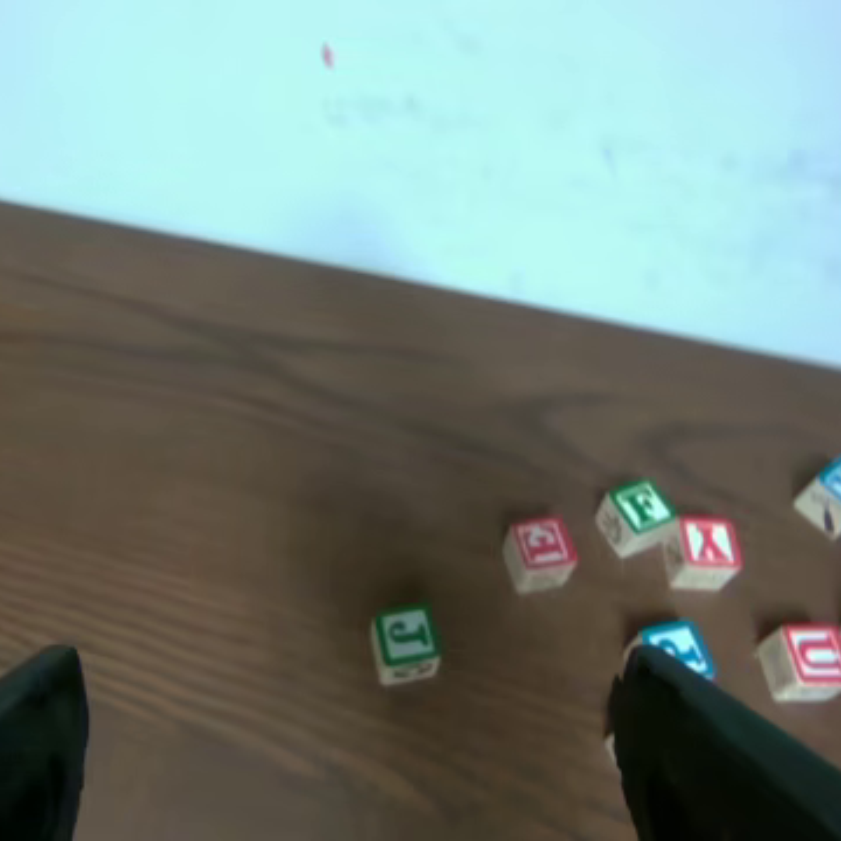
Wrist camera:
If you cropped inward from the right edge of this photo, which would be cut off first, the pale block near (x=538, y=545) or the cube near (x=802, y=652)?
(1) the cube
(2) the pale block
1

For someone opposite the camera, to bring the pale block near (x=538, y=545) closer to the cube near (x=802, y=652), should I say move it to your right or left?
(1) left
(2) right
1

